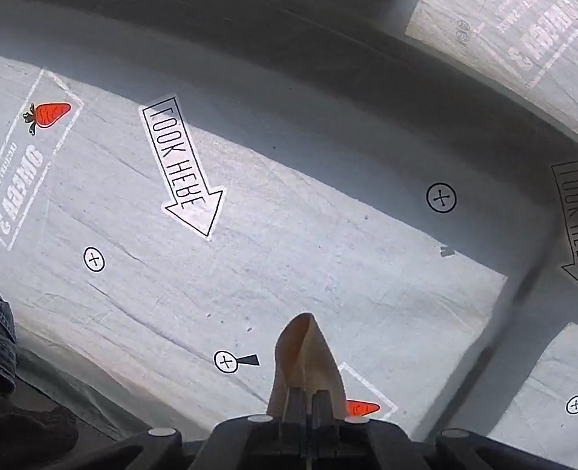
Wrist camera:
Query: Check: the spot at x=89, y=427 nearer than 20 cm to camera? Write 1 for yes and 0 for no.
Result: 0
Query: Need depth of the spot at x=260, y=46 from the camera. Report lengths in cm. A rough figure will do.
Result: 41
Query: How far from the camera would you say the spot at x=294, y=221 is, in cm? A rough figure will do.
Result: 43
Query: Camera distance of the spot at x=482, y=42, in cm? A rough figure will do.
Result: 39
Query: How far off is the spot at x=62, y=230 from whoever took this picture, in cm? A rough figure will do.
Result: 48
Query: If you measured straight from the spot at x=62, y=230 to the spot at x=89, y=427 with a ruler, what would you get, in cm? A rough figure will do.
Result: 23
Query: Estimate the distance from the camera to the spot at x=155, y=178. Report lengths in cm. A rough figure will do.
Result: 45
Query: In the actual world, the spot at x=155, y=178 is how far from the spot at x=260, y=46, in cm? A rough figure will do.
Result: 17
